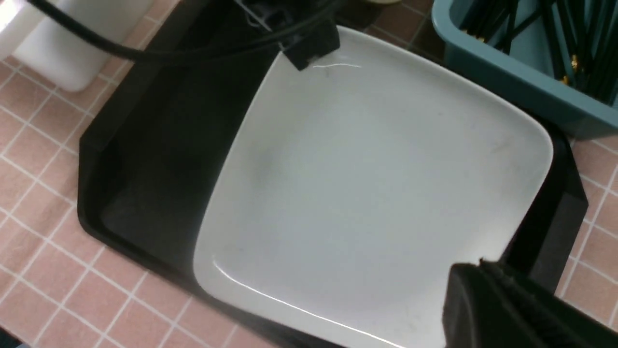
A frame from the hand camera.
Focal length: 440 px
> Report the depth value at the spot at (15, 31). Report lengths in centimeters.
30.6 cm
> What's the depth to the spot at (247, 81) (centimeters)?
45.6 cm
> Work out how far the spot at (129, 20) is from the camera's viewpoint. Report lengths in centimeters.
45.2 cm
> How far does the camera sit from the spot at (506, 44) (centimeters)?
45.8 cm
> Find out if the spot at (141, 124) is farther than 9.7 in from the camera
yep
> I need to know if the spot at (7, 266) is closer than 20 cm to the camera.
nope
